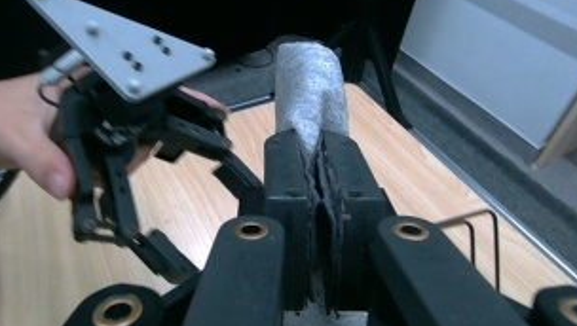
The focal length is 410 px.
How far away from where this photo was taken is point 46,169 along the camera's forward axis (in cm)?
22.0

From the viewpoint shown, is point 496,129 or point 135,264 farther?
point 496,129

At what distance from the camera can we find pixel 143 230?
50.6 centimetres

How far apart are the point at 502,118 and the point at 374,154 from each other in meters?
1.149

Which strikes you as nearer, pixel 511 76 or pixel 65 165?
pixel 65 165

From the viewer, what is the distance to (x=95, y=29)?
19.5 cm

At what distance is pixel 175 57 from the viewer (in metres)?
0.223

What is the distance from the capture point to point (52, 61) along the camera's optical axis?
0.215 meters

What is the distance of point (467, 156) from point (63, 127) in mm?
1514

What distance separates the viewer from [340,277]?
0.080m

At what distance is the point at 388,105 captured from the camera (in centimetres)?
157.3

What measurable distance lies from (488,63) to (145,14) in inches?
48.45

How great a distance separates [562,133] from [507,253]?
1093 millimetres

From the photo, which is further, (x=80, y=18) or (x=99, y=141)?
(x=99, y=141)

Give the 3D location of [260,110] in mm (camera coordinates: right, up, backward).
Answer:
(-47, 88, -687)

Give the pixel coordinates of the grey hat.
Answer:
(308,90)

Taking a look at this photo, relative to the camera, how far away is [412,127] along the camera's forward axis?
1.608 m

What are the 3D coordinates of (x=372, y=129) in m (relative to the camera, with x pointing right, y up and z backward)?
(0.136, 0.055, -0.673)
